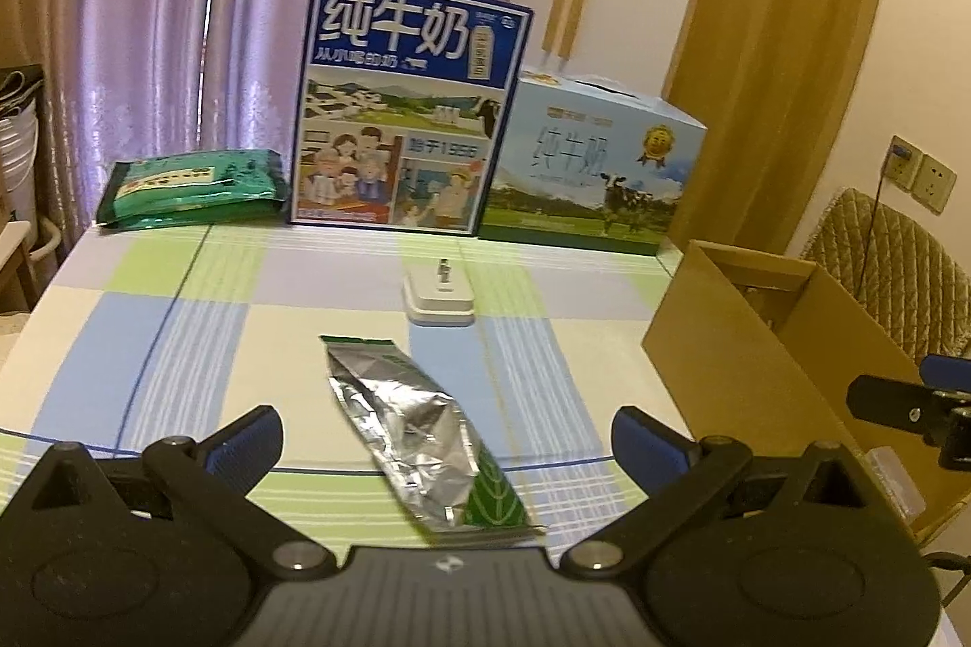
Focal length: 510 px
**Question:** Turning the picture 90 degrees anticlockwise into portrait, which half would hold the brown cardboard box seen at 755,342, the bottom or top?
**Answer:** top

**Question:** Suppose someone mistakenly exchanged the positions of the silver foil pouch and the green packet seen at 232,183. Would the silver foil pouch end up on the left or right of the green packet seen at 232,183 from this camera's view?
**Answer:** left

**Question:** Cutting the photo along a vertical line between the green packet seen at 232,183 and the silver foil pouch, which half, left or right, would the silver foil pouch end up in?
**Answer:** right

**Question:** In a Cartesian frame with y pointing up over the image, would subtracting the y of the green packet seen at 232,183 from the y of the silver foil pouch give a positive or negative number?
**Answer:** negative

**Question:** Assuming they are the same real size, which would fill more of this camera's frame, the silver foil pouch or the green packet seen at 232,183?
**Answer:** the silver foil pouch

